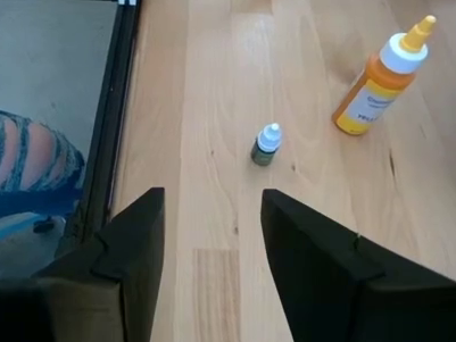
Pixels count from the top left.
I'd like to know the width of the orange squeeze bottle near (378, 82). Roughly is fine. Tell me briefly.
Answer: It's about 0.03 m across.
Along whichever side is longest, how long is the orange squeeze bottle near (378, 82)? Roughly is fine. Tell me briefly.
Answer: around 0.12 m
Any idea how far the orange squeeze bottle near (378, 82) is from the small dropper bottle near (267, 144)? Roughly is fine. Tell me briefly.
Answer: About 0.09 m apart.
